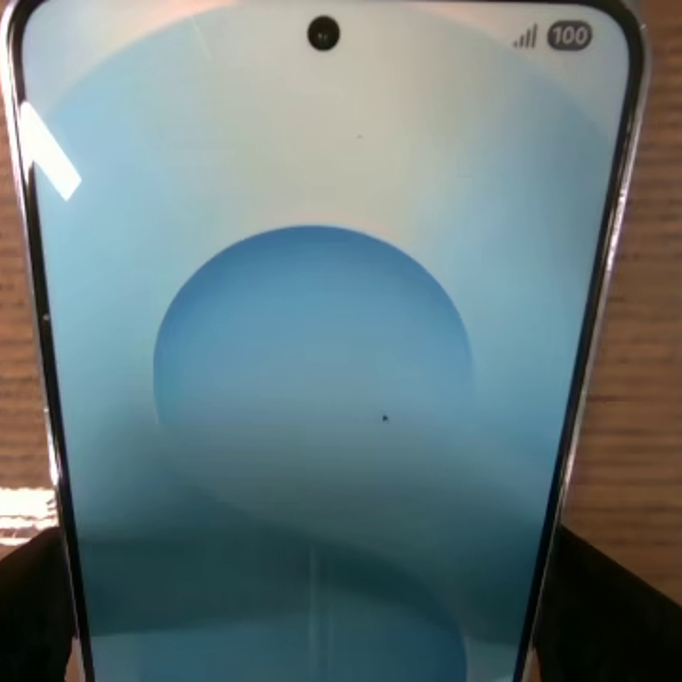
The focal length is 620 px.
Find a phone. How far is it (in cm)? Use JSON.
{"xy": [324, 173], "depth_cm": 7.3}
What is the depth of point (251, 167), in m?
0.073
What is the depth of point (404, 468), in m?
0.085
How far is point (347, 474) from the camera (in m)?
0.085
